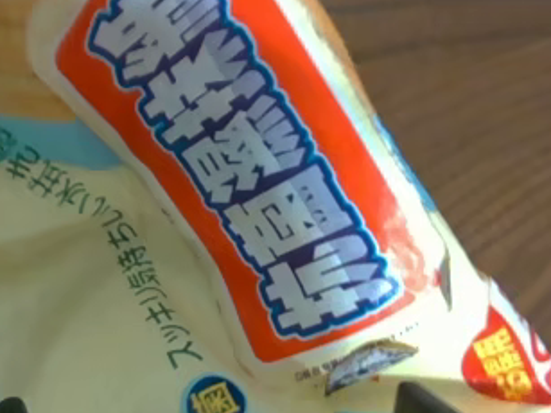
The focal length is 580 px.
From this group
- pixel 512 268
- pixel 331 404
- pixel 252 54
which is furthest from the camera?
pixel 512 268

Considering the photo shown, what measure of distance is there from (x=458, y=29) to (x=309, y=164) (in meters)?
0.135

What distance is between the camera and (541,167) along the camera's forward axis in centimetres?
22.0

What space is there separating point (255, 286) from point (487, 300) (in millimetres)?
48

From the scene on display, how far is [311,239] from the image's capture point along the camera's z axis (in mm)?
110

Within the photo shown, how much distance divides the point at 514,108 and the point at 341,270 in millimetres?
137

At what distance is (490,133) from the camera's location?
213mm

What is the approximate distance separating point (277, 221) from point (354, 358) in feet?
0.108

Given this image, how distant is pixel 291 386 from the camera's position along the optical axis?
119 mm

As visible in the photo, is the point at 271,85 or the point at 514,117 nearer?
the point at 271,85

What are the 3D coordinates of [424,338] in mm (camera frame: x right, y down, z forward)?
(29, 26, 120)

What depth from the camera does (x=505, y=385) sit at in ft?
0.426

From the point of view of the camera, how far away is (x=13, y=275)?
0.111 m

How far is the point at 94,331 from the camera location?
0.113 m

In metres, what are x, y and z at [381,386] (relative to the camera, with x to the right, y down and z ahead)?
(0.021, 0.037, 0.122)

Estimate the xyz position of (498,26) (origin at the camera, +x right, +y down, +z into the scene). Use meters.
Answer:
(0.079, -0.065, 0.224)

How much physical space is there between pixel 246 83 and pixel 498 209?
0.446ft

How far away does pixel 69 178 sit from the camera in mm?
108

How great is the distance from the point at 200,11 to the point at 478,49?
0.149 meters

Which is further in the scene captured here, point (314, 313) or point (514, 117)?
point (514, 117)

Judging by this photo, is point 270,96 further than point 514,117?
No

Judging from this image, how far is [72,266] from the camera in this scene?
113 millimetres

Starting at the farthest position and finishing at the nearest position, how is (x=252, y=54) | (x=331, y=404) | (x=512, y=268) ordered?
(x=512, y=268) > (x=331, y=404) > (x=252, y=54)
